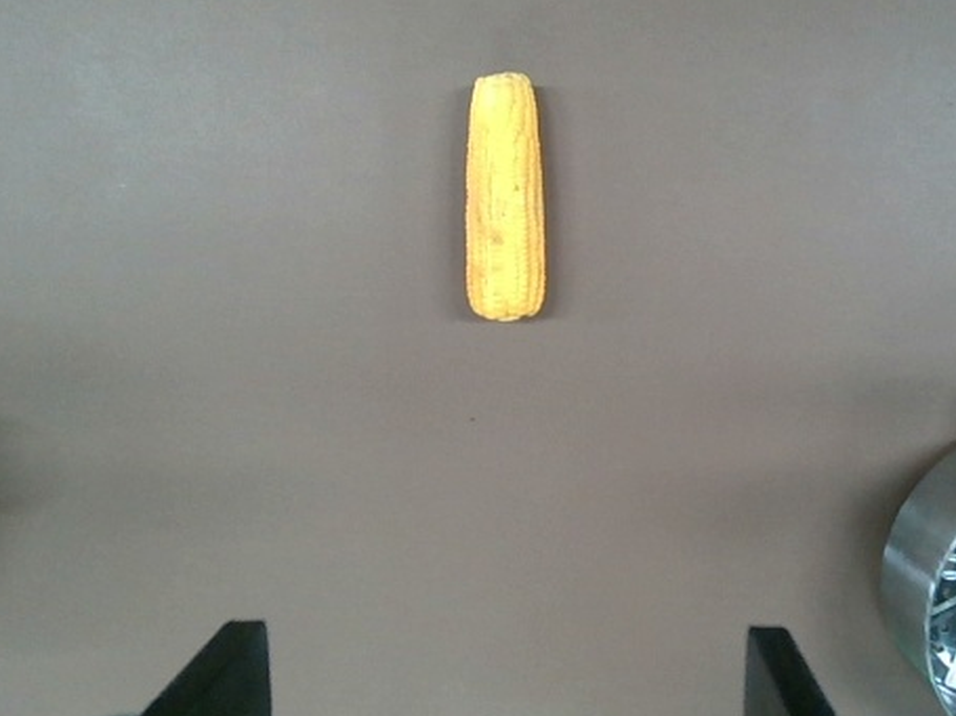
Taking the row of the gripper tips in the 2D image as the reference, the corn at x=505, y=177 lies above it.
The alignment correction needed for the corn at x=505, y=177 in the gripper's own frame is 0.025 m to the left and 0.126 m up.
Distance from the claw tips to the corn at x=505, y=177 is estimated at 0.381 m.
